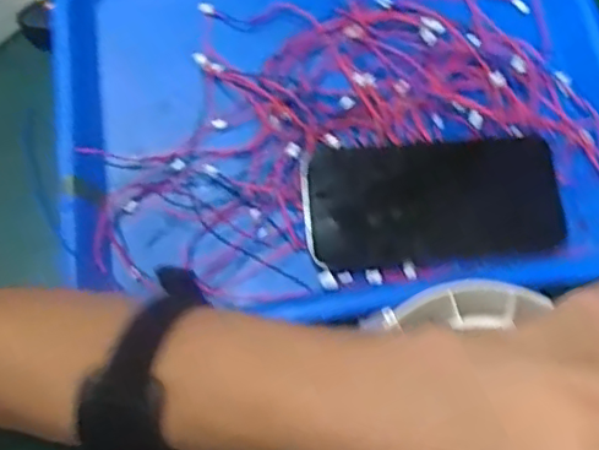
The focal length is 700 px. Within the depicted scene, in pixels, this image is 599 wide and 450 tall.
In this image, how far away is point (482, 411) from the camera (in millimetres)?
212

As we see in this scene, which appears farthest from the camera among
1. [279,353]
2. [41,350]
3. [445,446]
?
[41,350]

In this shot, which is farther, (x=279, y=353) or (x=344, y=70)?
(x=344, y=70)

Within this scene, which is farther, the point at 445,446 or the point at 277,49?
the point at 277,49

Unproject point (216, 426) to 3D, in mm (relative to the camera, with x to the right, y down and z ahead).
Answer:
(-29, 69, 245)

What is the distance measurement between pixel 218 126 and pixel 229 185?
3.8 centimetres

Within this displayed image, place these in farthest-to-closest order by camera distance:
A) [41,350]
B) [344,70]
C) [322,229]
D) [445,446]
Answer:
[344,70]
[322,229]
[41,350]
[445,446]

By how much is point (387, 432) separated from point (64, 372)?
14.4 cm

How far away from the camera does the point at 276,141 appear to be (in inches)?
16.41

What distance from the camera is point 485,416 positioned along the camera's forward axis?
212mm

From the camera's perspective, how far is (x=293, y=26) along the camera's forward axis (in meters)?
0.444

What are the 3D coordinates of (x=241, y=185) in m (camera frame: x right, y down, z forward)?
(-0.033, -0.023, 0.409)

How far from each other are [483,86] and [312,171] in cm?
12.0

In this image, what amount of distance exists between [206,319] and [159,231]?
14.1cm

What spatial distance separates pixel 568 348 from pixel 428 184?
0.600ft

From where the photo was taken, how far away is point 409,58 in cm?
43.3

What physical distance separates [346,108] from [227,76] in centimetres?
7.6

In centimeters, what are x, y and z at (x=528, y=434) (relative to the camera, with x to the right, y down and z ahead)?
(6.9, 6.3, 21.1)

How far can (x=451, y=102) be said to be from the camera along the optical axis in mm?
416

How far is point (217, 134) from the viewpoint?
420 millimetres

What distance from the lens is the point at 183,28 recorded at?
17.43 inches

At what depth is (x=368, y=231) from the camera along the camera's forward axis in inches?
15.35
